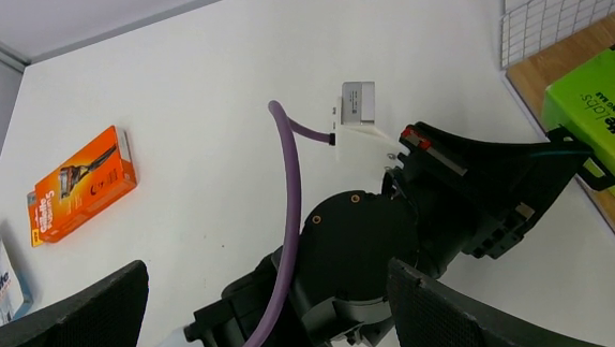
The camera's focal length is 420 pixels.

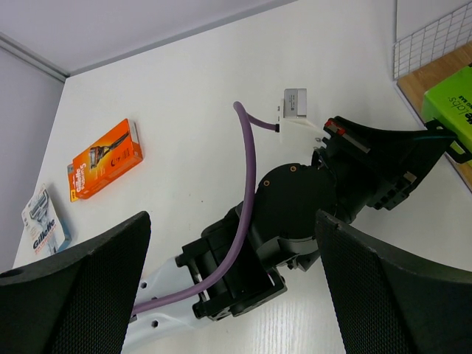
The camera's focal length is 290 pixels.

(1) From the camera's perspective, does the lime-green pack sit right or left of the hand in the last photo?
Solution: right
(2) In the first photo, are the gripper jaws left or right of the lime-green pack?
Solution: left
